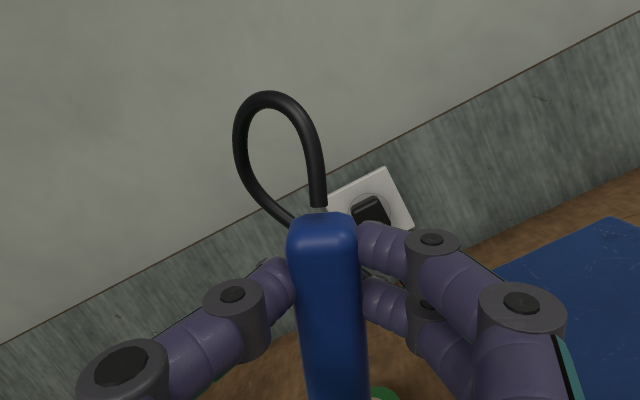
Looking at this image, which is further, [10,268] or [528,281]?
[10,268]

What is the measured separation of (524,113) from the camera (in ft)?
1.445

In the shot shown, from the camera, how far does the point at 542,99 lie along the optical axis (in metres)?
0.437

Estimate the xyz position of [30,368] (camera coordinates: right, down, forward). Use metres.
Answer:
(-0.387, 0.225, 0.525)

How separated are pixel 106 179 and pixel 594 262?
533 millimetres

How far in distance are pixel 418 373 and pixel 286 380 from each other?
15.4 cm

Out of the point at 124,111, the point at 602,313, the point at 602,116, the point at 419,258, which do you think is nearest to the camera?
the point at 419,258

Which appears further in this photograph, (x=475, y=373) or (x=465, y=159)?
(x=465, y=159)

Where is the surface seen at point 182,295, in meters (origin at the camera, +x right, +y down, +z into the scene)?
(-0.174, 0.121, 0.497)

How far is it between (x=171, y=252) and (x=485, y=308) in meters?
0.544

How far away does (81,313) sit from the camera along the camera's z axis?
1.651ft

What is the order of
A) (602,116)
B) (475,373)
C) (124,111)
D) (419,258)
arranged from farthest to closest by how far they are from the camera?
(124,111) > (602,116) > (419,258) > (475,373)

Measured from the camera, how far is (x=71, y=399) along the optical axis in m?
0.538

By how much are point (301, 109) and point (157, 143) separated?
474 mm

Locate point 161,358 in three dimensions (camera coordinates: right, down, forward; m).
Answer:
(-0.025, 0.025, 0.063)

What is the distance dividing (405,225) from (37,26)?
0.499 m

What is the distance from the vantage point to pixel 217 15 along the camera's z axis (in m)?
0.467

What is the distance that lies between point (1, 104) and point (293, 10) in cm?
38.4

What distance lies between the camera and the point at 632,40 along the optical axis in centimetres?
42.1

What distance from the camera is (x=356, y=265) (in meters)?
0.084

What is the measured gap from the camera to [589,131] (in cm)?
44.6

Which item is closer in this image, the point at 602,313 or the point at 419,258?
the point at 419,258

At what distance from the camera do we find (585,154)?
17.84 inches
